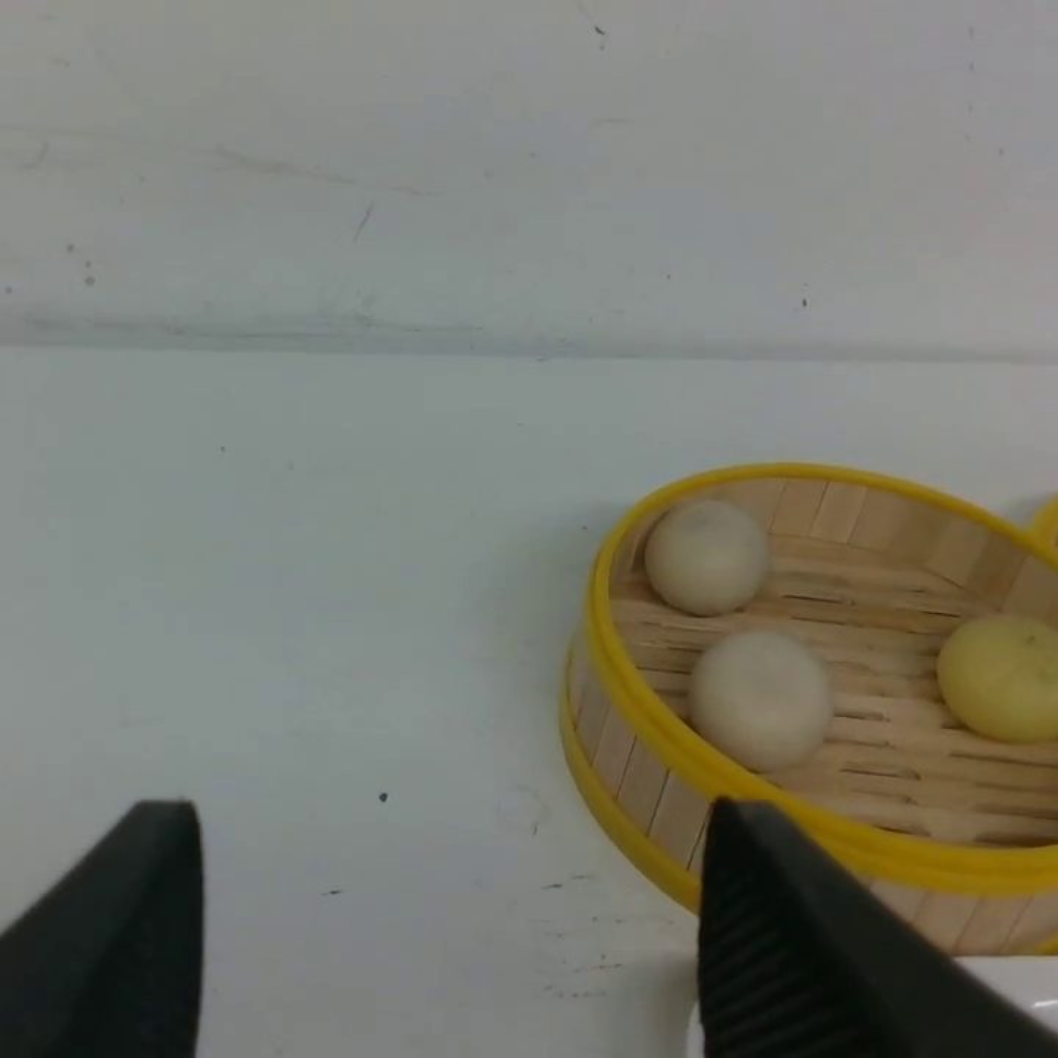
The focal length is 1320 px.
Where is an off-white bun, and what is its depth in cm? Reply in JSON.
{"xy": [761, 681], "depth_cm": 49.3}
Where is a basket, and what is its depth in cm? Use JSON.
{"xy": [970, 825], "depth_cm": 49.2}
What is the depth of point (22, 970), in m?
0.09
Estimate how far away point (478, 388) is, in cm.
75.9
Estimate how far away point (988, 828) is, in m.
0.49
